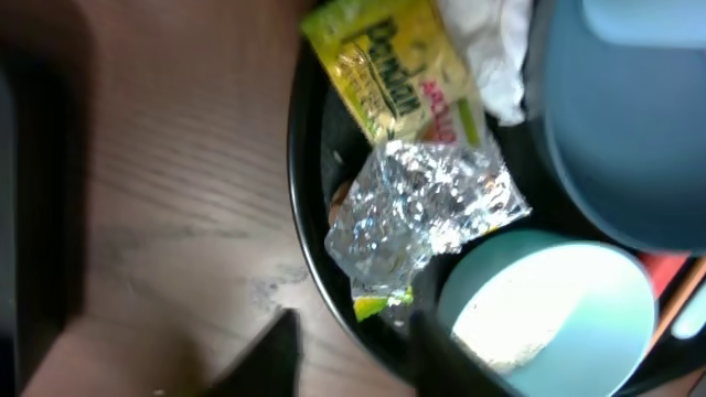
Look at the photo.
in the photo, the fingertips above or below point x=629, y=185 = Below.
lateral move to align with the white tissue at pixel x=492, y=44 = Right: 6.0 cm.
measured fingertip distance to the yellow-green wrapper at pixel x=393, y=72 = 10.7 cm.
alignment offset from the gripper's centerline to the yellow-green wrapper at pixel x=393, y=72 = Right: 1.6 cm and up: 5.3 cm.
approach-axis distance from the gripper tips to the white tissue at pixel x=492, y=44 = 9.9 cm.
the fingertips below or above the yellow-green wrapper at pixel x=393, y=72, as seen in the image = Below.
